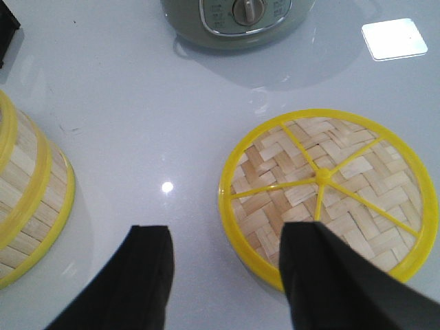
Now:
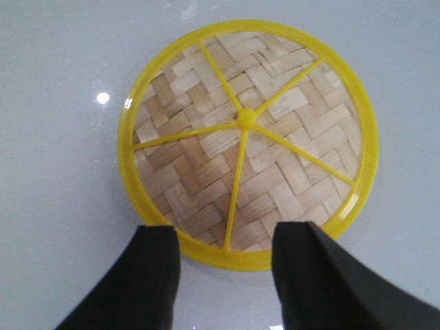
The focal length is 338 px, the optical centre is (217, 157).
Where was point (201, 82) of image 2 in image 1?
[284, 150]
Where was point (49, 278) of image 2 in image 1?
hidden
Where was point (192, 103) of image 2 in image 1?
[277, 165]
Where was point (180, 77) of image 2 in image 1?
[267, 147]
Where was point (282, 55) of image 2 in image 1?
[348, 133]
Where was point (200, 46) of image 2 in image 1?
[282, 126]
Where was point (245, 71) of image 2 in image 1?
[319, 144]
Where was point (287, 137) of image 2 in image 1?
[356, 192]
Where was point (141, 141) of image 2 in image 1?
[237, 192]
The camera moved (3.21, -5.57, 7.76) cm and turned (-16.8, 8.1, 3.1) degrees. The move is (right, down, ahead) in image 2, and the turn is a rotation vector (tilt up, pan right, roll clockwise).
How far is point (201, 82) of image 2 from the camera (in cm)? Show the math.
Match in image 1: (284, 150)
Lens distortion: small
Corrected for the turn = (284, 150) rotated by (16.8, -8.1, -3.1) degrees = (234, 46)
Parallax in y = 46 - 82 = -36 px
Pixels from centre = 46 - 157 = -111 px
Depth = (focal length · move down - pixels from centre · move ahead) / parallax = (338 · (-5.57) - (-111) · 7.76) / (-36) = (-1882.66 - (-861.36)) / (-36) = -1021.3 / (-36) = 28.4 cm
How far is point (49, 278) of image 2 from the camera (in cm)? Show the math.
Match in image 1: hidden, so can't triangulate
Estimated depth ≈ 27.9 cm
